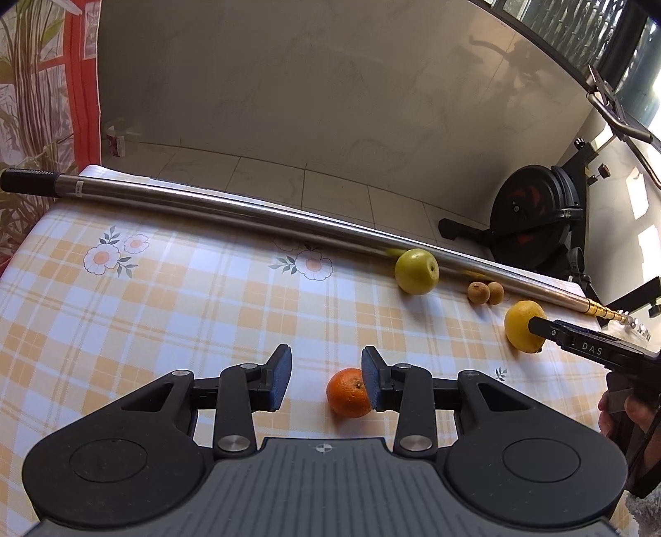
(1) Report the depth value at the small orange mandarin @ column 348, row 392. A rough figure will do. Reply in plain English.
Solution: It's about 0.20 meters away.
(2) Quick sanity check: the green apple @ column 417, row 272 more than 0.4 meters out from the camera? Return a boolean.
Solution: false
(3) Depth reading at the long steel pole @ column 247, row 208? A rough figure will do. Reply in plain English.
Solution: I'd estimate 0.30 meters.
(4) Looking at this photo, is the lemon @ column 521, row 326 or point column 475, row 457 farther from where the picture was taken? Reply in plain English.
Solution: The lemon @ column 521, row 326 is the more distant one.
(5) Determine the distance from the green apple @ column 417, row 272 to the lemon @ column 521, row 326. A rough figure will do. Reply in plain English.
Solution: They're about 0.15 meters apart.
